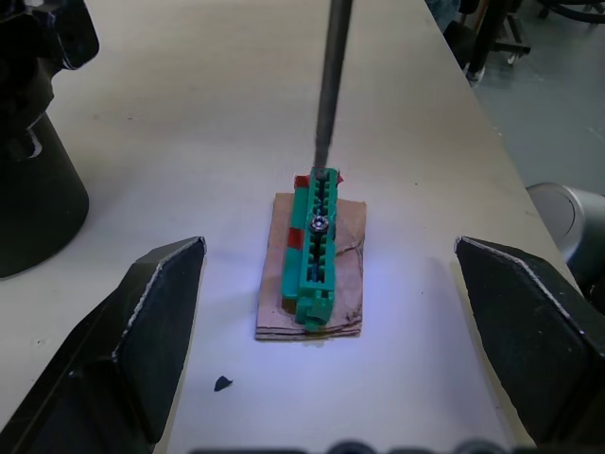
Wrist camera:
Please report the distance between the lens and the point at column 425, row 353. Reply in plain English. The point at column 425, row 353 appears at a camera distance of 0.093 m.
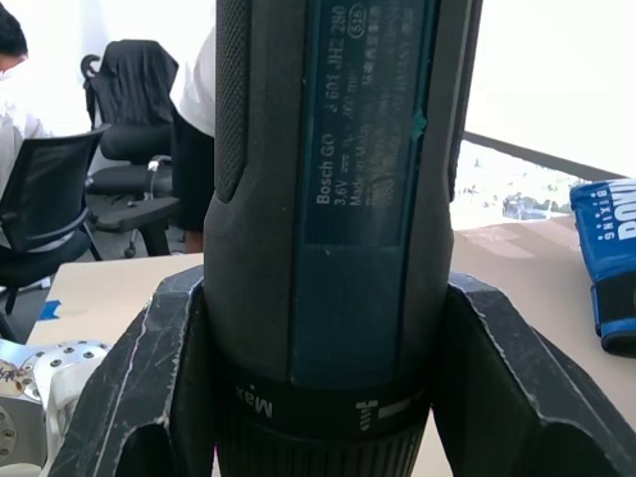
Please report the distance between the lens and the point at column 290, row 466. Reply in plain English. The point at column 290, row 466 appears at a camera distance of 0.076 m.
